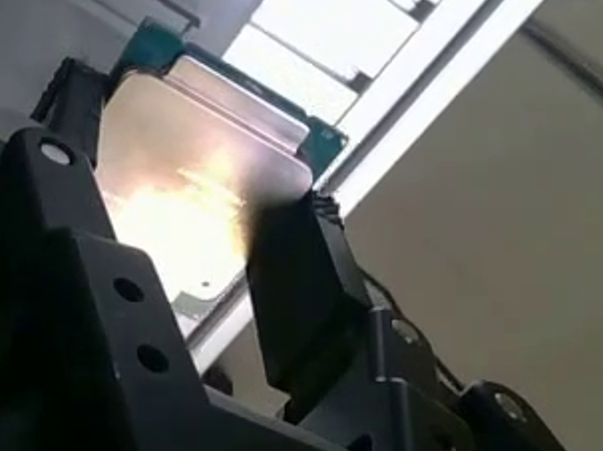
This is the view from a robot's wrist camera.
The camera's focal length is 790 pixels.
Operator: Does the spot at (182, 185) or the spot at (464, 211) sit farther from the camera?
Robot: spot at (464, 211)
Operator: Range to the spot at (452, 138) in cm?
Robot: 135.9
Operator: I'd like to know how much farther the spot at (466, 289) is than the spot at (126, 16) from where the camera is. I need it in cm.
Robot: 125.8
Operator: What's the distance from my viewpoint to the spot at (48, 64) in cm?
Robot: 31.4
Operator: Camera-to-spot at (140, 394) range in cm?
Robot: 7.1
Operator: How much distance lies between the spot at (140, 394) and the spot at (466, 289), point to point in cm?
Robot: 152.3
